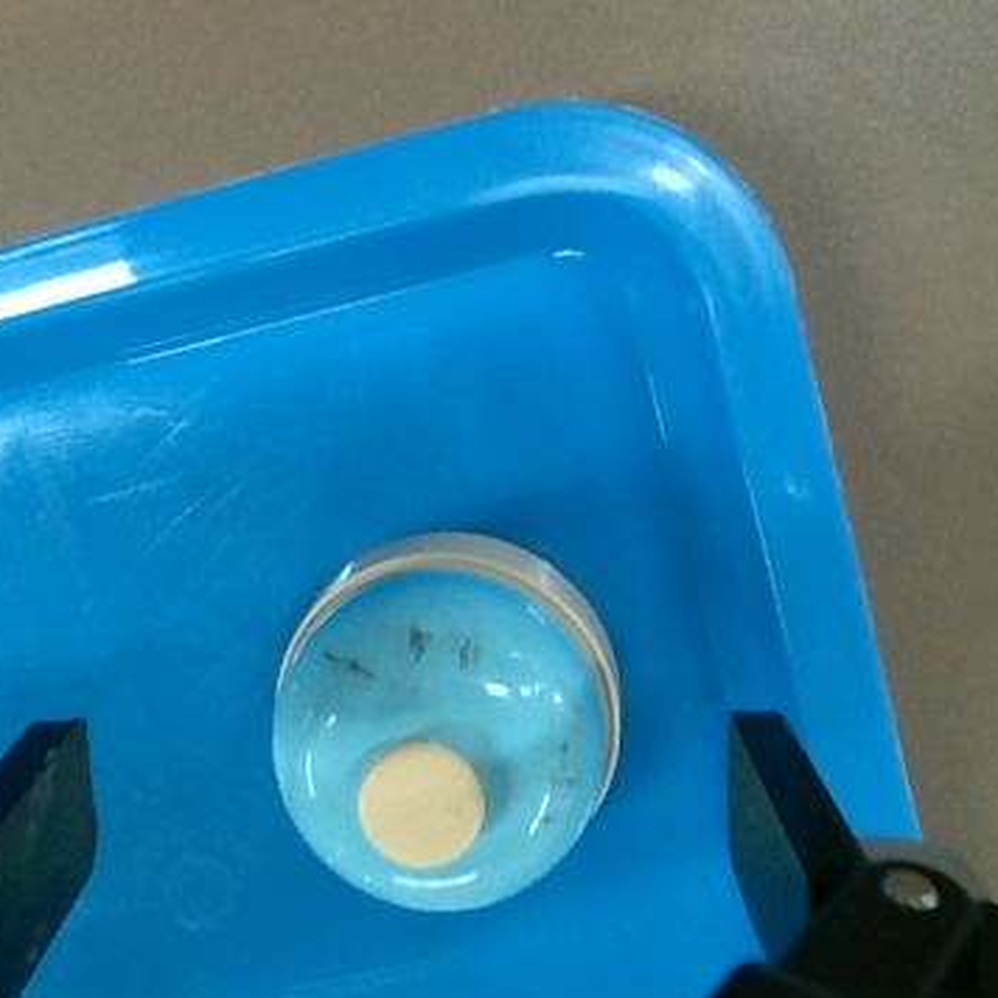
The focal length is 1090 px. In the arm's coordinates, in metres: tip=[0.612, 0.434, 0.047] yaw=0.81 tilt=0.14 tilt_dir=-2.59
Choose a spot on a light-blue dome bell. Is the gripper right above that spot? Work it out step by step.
Light-blue dome bell: at (447, 716)
Where the gripper would land: (418, 712)
Offset right in the image ≈ 0.004 m
Offset up in the image ≈ 0.000 m
Image right, in the arm's axes = (cos(yaw), sin(yaw)) = (cos(0.81), sin(0.81)) = (0.689, 0.724)
Image up, in the arm's axes = (-sin(yaw), cos(yaw)) = (-0.724, 0.689)
Move = offset right × image right + offset up × image up = 0.004 × (0.689, 0.724) + 0.000 × (-0.724, 0.689) = (0.003, 0.003) m
Goal = tip + move = (0.612, 0.434) + (0.003, 0.003) = (0.615, 0.437) m
Length of the move = √(0.003² + 0.003²) = 0.004 m
Lined up (within 0.02 m)? 0.004 < 0.02, so yes
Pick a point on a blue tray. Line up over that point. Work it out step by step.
Blue tray: at (138, 447)
Where the gripper would land: (418, 712)
Offset right in the image ≈ -0.062 m
Offset up in the image ≈ 0.036 m
Image right, in the arm's axes = (cos(yaw), sin(yaw)) = (cos(0.81), sin(0.81)) = (0.689, 0.724)
Image up, in the arm's axes = (-sin(yaw), cos(yaw)) = (-0.724, 0.689)
Move = offset right × image right + offset up × image up = -0.062 × (0.689, 0.724) + 0.036 × (-0.724, 0.689) = (-0.069, -0.020) m
Goal = tip + move = (0.612, 0.434) + (-0.069, -0.020) = (0.543, 0.414) m
Length of the move = √((-0.069)² + (-0.020)²) = 0.072 m
Lined up already (within 0.02 m)? 0.072 ≥ 0.02, so no
